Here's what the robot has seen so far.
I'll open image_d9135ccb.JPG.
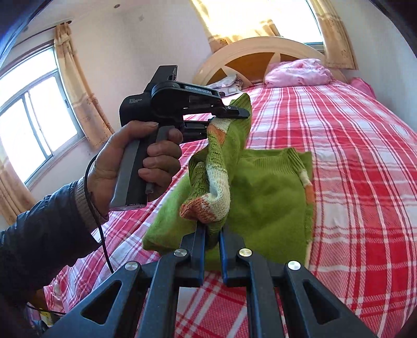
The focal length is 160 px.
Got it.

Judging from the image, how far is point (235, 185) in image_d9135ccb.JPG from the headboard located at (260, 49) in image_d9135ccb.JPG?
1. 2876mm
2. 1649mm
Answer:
2
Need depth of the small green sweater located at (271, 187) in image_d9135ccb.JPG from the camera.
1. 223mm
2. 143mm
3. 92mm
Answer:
1
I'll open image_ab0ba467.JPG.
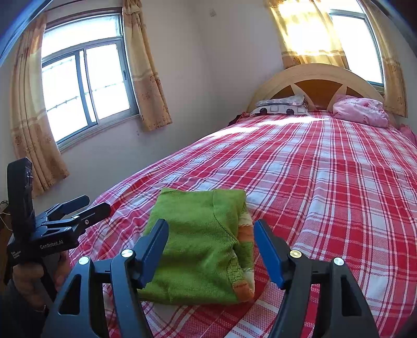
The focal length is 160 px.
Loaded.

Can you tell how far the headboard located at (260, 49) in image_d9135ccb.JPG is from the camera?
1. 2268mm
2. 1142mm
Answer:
2
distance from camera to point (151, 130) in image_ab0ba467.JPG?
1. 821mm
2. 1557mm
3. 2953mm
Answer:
2
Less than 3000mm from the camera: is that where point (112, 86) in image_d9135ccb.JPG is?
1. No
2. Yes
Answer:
2
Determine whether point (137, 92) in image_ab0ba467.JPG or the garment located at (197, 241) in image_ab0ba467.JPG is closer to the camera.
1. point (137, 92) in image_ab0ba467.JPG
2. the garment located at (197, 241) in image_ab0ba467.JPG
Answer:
2
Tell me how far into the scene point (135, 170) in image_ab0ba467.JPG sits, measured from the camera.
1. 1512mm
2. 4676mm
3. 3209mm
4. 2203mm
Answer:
1
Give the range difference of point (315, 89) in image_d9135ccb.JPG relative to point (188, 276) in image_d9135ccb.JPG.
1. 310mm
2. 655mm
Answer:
2
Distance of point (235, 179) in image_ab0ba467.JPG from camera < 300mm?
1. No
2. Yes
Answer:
1
